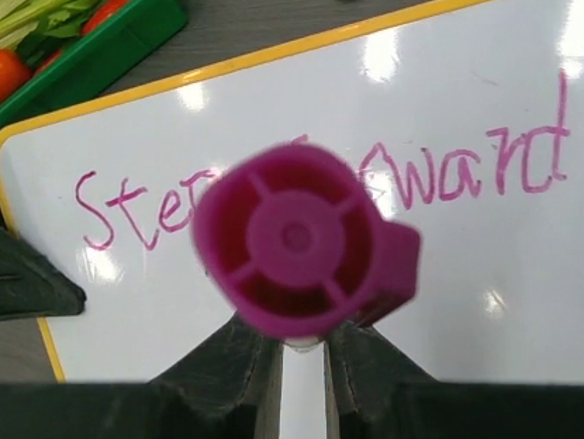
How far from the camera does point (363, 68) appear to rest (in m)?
0.226

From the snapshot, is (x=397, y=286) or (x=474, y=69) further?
(x=474, y=69)

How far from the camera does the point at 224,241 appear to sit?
64 millimetres

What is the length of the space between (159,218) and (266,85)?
0.291ft

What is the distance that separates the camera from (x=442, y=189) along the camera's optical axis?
0.224 m

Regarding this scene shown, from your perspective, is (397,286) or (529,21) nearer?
(397,286)

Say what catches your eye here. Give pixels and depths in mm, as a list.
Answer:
- magenta marker [301, 245]: 64 mm

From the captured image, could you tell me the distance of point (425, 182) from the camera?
226mm

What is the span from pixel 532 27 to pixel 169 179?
176mm

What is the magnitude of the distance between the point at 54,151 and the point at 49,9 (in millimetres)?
323

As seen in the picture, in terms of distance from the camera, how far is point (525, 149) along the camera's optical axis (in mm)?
204

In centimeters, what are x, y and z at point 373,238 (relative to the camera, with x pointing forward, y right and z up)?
(6.5, 1.0, -0.2)

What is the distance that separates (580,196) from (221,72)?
16.0cm

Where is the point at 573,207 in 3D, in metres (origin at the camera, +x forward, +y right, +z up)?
(0.201, 0.105, 0.005)

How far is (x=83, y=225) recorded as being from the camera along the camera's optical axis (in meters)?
0.300

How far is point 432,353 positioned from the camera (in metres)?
0.244

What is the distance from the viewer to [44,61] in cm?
55.0

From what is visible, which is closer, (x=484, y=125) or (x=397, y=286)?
(x=397, y=286)
